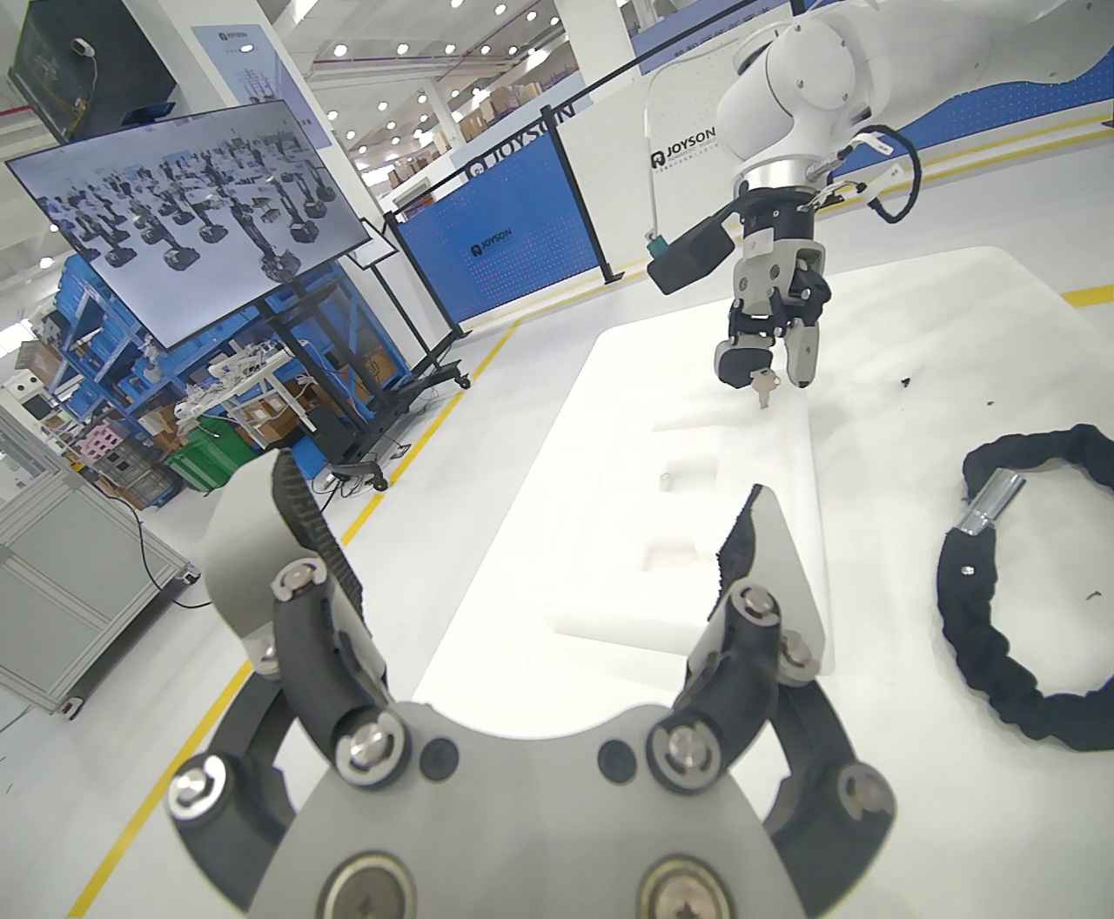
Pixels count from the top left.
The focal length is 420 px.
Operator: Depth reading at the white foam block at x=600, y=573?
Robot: Approximately 33.7 cm.
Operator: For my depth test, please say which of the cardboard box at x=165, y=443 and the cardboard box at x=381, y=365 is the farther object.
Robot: The cardboard box at x=165, y=443.
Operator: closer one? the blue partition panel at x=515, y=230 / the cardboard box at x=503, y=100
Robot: The blue partition panel.
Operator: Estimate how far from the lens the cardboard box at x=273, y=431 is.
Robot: Approximately 281.6 cm.
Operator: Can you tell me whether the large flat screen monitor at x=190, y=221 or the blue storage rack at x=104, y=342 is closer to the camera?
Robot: The large flat screen monitor.
